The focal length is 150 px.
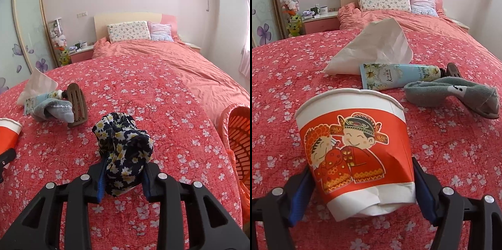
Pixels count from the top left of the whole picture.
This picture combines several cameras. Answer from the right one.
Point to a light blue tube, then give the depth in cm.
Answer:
(397, 76), 17.8 cm

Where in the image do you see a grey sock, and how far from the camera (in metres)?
(454, 93), 0.140 metres

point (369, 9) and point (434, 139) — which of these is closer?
point (434, 139)

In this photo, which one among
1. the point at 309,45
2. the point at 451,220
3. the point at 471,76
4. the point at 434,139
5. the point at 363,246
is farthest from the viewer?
the point at 309,45

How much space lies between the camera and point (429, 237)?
0.089m

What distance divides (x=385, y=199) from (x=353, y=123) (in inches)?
1.95

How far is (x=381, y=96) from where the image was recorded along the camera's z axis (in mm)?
112

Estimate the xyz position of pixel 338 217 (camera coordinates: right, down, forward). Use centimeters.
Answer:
(-2.1, 5.3, 7.5)

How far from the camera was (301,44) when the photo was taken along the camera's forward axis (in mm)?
263

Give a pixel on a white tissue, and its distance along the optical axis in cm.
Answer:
[377, 48], 17.5 cm

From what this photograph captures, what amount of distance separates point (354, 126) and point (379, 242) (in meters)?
0.085

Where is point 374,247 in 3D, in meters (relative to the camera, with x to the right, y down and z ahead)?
(0.000, 0.087, 0.084)

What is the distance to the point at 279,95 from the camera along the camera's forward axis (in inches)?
6.57

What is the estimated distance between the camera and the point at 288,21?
1.375 meters

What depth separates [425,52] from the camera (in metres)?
0.263

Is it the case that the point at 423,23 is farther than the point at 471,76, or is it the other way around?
the point at 423,23

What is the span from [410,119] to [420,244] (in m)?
0.118

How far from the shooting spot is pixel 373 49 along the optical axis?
6.90 inches

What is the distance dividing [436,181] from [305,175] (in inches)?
3.25

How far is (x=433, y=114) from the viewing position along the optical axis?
0.535ft
